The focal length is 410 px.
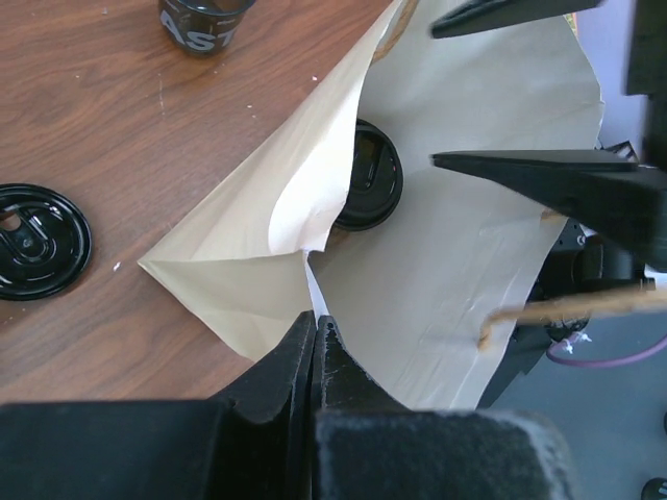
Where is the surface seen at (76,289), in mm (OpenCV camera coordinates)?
(-220, 30, 336)

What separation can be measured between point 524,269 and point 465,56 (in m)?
0.134

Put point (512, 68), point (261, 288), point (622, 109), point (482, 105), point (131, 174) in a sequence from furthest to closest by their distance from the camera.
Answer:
point (622, 109), point (131, 174), point (482, 105), point (512, 68), point (261, 288)

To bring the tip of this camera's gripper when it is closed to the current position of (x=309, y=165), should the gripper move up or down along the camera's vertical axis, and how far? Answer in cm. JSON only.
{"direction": "up", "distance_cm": 5.6}

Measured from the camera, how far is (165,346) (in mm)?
360

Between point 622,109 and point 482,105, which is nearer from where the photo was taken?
point 482,105

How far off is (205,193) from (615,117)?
25.60 inches

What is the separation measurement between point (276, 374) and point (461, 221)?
0.214 meters

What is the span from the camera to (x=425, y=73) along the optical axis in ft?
0.890

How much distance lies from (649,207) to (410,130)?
0.225 meters

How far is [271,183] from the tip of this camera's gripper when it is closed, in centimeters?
5.5

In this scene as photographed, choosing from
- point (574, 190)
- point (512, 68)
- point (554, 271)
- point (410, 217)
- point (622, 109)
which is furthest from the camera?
point (622, 109)

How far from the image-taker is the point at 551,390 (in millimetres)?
541

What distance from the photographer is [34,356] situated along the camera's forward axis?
32.1 cm

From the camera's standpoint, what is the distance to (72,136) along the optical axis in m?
0.344

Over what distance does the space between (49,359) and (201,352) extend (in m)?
0.118

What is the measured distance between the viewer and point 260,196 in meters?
0.160

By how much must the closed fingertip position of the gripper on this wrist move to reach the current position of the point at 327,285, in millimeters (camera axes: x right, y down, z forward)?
(-3, 3, 199)

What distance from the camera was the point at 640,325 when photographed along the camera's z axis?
0.629m

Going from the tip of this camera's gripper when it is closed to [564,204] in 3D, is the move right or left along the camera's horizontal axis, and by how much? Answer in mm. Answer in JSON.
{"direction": "right", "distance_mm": 87}

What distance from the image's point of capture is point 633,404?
0.605m

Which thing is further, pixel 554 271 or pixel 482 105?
pixel 554 271

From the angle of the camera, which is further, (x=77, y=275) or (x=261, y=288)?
(x=77, y=275)

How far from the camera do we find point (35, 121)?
13.16 inches

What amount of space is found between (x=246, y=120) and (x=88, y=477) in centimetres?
41.4

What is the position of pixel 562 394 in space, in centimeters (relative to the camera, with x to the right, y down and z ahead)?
(30.2, 19.2, 54.8)

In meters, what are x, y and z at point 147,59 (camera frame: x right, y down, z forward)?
(-0.179, -0.180, 0.374)
